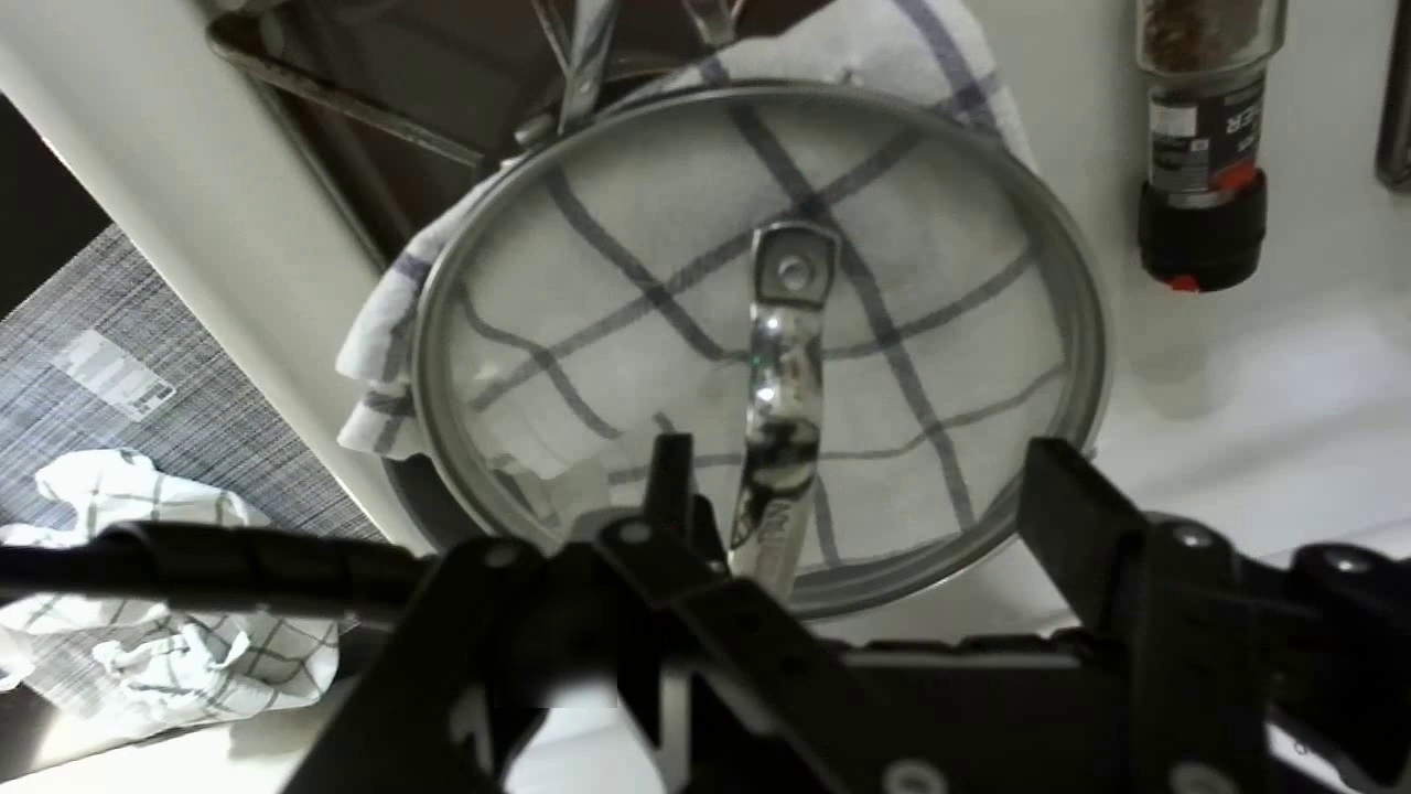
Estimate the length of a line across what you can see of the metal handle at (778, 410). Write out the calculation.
Real span ≈ 1.6 cm
Edge pixels: (746, 408), (822, 414)
Span in pixels = sqrt((822 - 746)^2 + (414 - 408)^2) = 76 px
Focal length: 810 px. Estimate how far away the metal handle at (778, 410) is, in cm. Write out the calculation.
Distance from the camera = focal length * real span / span in pixels = 810 * 1.6 / 76 = 17.1 cm
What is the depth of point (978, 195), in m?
0.166
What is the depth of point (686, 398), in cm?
20.4
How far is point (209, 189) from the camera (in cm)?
29.8
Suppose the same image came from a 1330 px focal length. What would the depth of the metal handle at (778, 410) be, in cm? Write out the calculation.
Distance from the camera = focal length * real span / span in pixels = 1330 * 1.6 / 76 = 28.0 cm
